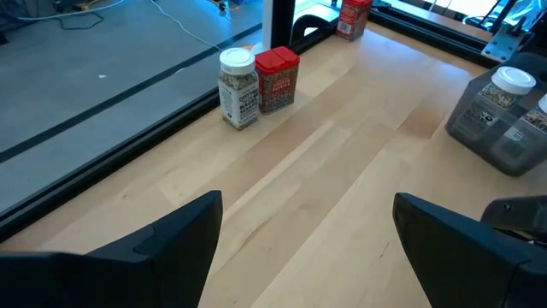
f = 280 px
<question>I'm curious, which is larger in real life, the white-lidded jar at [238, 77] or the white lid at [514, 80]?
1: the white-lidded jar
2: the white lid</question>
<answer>1: the white-lidded jar</answer>
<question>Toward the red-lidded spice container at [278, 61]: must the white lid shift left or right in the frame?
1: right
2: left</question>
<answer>2: left</answer>
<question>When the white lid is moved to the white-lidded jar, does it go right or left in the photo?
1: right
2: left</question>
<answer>2: left</answer>
